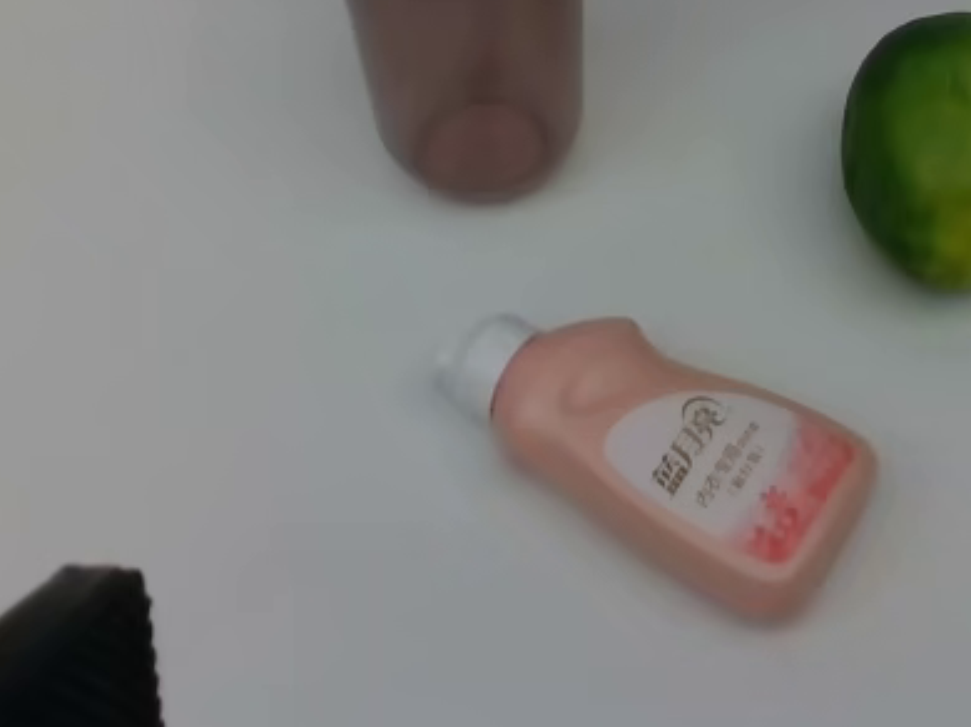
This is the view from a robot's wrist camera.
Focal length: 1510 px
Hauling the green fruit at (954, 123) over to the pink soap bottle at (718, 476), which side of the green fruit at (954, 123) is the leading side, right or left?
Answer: Left
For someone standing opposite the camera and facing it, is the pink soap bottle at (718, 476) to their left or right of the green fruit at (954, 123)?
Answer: Right
